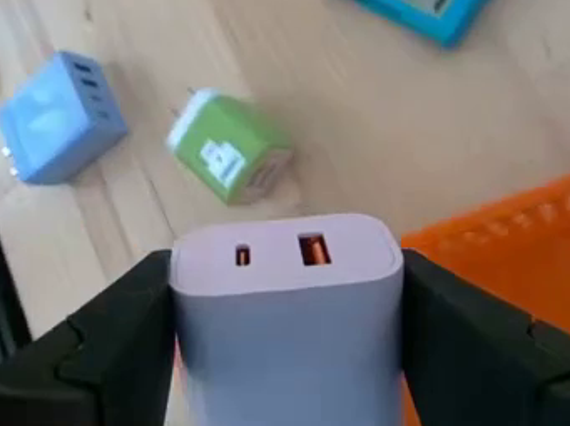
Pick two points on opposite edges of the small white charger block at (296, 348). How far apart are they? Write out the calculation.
Real size: about 3.7 cm
Edge pixels: (182, 355), (401, 342)
Size in the image = sqrt((401 - 182)^2 + (355 - 342)^2) = 219 px
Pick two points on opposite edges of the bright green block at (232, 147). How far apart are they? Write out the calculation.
Real size: about 4.8 cm
Edge pixels: (187, 105), (273, 185)
Size in the image = sqrt((273 - 187)^2 + (185 - 105)^2) = 117 px
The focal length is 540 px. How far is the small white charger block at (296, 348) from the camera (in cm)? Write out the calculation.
Depth = focal length * real size / size in the image = 540 * 3.7 / 219 = 9.1 cm
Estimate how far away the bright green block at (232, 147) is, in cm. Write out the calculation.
Depth = focal length * real size / size in the image = 540 * 4.8 / 117 = 22.2 cm
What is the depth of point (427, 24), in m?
0.19
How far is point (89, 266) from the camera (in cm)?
28.4
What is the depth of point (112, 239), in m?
0.28
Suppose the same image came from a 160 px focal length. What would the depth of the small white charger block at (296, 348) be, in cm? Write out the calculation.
Depth = focal length * real size / size in the image = 160 * 3.7 / 219 = 2.7 cm
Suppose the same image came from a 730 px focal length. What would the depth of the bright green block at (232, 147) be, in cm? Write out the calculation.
Depth = focal length * real size / size in the image = 730 * 4.8 / 117 = 29.9 cm
